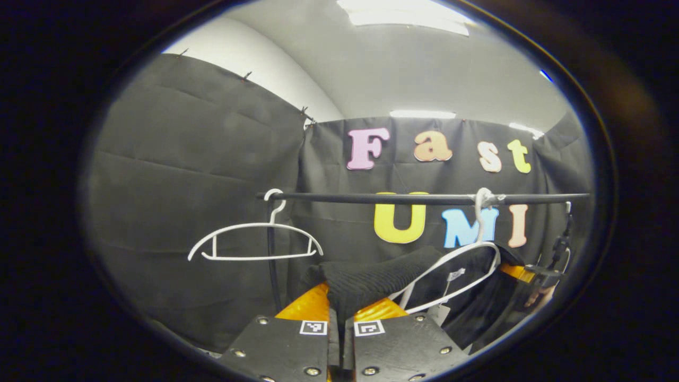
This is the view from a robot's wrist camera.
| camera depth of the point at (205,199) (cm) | 55.2 |
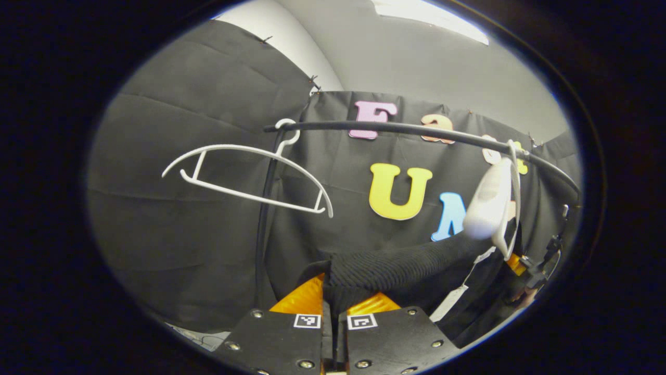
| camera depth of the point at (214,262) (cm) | 56.7 |
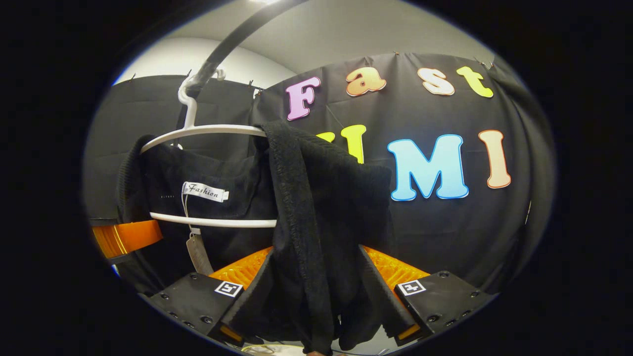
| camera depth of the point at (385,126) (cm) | 59.8 |
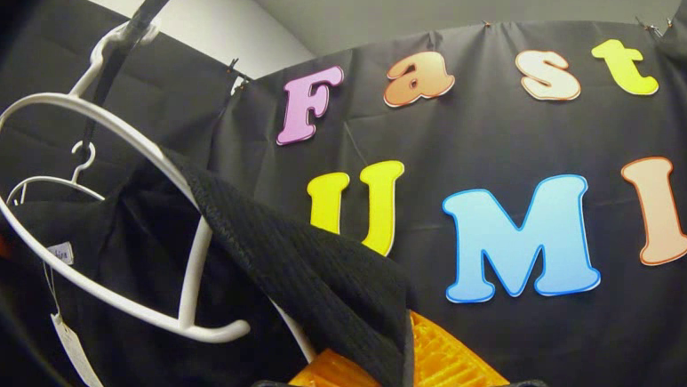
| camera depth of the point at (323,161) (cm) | 80.6 |
